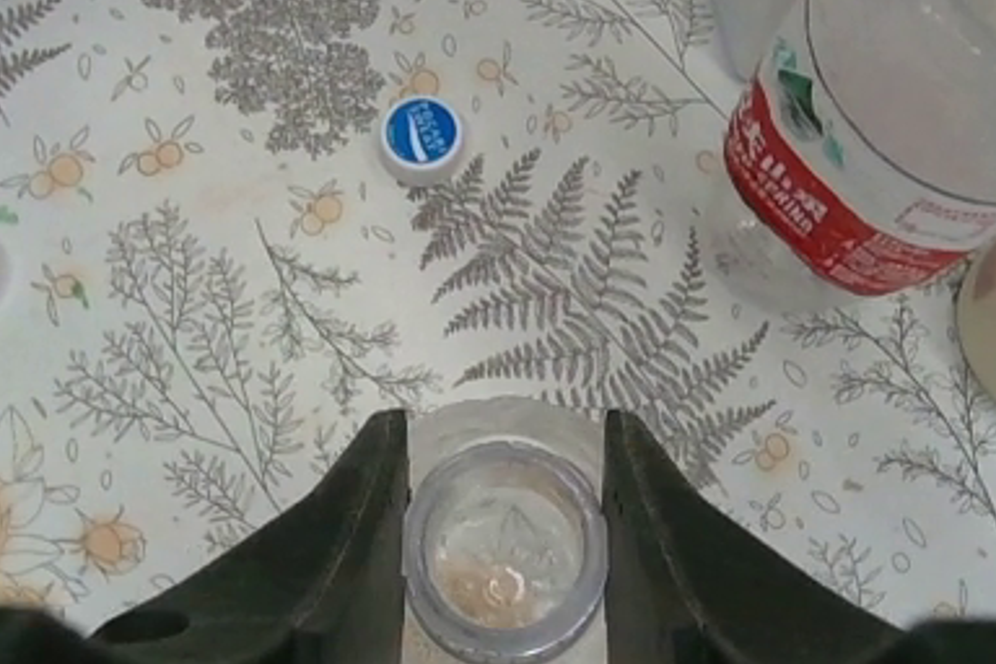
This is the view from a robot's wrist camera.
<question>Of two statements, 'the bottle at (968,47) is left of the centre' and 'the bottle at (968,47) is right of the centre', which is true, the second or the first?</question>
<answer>The second</answer>
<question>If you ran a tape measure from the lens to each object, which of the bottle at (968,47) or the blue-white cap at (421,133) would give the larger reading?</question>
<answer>The blue-white cap</answer>
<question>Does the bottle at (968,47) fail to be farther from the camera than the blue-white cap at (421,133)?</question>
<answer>Yes</answer>
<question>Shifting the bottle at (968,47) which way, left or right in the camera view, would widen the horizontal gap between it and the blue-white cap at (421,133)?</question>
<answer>Right</answer>
